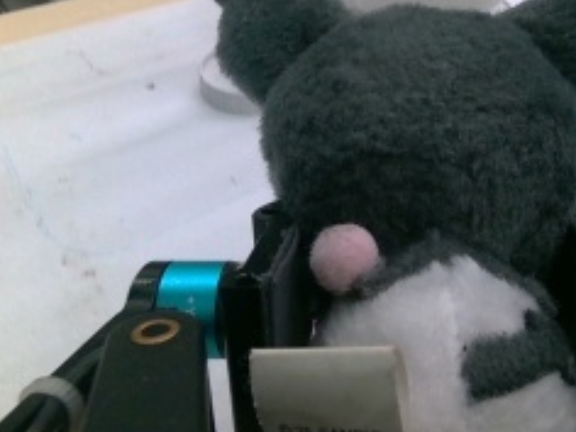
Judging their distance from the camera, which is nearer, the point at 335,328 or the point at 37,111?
the point at 335,328

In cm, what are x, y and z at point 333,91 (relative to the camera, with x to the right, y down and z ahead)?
(0.7, -2.0, 8.4)

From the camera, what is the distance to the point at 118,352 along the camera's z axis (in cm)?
6.7

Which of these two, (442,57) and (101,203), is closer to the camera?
(442,57)

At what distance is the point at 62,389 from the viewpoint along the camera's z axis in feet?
0.236

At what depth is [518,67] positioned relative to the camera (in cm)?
8.0

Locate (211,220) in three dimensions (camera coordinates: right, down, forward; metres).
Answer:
(-0.037, 0.002, 0.275)

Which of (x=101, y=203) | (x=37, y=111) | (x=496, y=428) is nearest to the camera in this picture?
(x=496, y=428)

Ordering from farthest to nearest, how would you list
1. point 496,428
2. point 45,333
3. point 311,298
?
point 45,333 → point 311,298 → point 496,428

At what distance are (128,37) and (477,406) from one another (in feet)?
1.238

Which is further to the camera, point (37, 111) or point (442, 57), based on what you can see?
point (37, 111)

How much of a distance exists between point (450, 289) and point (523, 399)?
0.018 meters

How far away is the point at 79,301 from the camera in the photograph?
0.247 m

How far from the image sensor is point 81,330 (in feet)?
0.780

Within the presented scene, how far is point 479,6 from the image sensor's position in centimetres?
32.5

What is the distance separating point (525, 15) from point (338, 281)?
0.057 m

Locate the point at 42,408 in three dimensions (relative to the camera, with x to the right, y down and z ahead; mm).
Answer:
(-29, 23, 69)

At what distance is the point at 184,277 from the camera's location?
8.5 cm

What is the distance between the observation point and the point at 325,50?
3.52 inches

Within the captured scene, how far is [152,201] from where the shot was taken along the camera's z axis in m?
0.285

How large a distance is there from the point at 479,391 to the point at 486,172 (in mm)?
32

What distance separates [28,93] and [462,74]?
0.326 metres

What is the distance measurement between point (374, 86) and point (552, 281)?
0.045 meters
